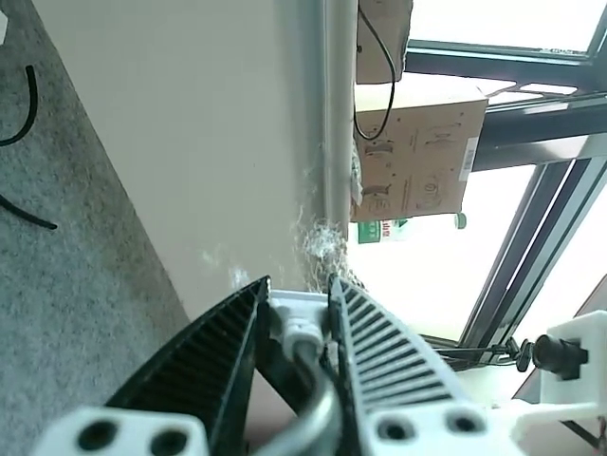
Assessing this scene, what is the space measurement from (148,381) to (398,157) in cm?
44.1

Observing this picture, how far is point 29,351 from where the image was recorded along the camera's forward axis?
11.54 inches

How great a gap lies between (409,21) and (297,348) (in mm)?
321

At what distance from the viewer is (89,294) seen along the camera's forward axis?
0.391m

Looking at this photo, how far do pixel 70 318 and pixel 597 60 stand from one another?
0.630 m

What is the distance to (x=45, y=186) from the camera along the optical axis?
1.132ft

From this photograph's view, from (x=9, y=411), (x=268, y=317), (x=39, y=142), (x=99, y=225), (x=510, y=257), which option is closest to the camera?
(x=268, y=317)

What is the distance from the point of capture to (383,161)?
19.36 inches

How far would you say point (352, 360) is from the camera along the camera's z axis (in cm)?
9.4

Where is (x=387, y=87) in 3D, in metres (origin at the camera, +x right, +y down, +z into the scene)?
(0.091, -0.151, 0.460)

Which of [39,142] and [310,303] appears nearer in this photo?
[310,303]

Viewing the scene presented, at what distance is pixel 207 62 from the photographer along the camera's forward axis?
0.407m

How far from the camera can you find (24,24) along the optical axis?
13.57 inches

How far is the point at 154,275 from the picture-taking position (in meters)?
0.573

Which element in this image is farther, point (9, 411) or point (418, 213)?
point (418, 213)

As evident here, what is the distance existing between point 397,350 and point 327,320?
1.18 inches

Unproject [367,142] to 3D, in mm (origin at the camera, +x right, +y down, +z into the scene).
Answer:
(71, -95, 472)

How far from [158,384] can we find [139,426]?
0.048 feet

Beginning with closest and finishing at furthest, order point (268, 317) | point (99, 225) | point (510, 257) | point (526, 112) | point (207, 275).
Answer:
point (268, 317)
point (99, 225)
point (526, 112)
point (207, 275)
point (510, 257)

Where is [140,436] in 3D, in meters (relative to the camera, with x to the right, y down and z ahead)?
(-0.026, 0.034, 0.070)

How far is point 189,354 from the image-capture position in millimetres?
95

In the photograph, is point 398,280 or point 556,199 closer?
point 556,199

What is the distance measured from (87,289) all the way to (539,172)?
0.611 m
